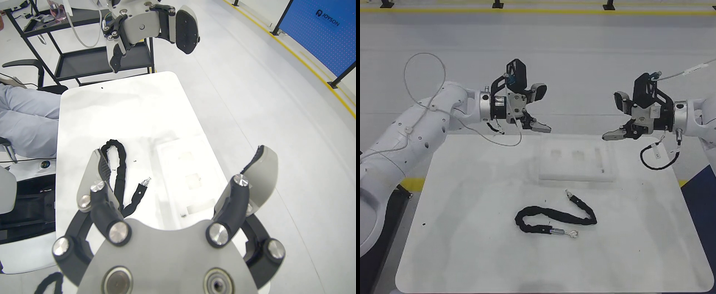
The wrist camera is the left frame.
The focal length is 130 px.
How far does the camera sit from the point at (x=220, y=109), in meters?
1.419
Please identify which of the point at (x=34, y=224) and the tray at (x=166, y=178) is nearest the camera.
tray at (x=166, y=178)
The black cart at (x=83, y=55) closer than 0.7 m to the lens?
No
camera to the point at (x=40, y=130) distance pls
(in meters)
0.615
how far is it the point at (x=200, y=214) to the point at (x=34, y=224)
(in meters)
0.882
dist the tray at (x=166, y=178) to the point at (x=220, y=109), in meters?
1.195
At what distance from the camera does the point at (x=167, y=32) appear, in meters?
0.203
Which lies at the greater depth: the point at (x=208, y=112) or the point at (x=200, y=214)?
point at (x=208, y=112)
